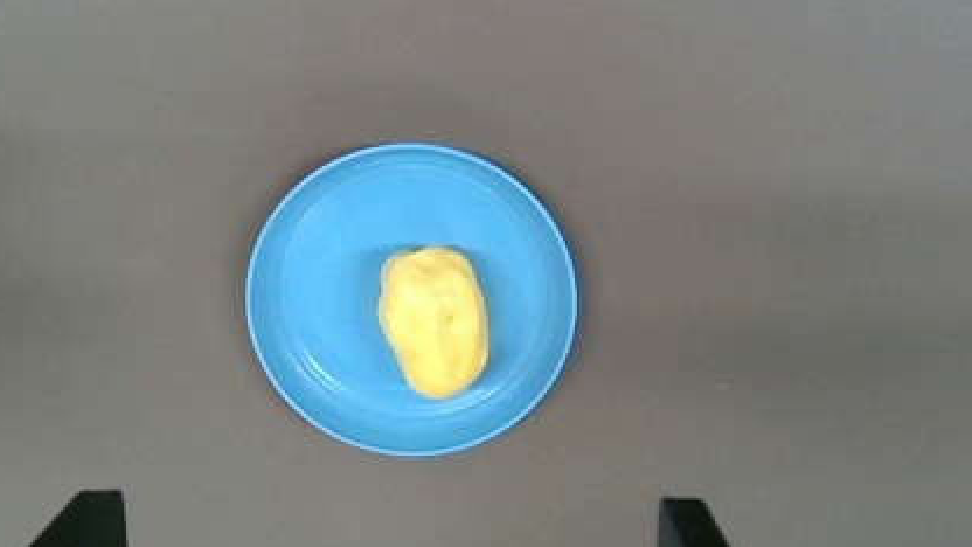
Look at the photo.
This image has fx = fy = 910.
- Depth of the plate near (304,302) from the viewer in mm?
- 560 mm
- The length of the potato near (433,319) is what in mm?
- 89 mm
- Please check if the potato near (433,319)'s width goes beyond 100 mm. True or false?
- False
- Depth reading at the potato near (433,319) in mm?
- 508 mm
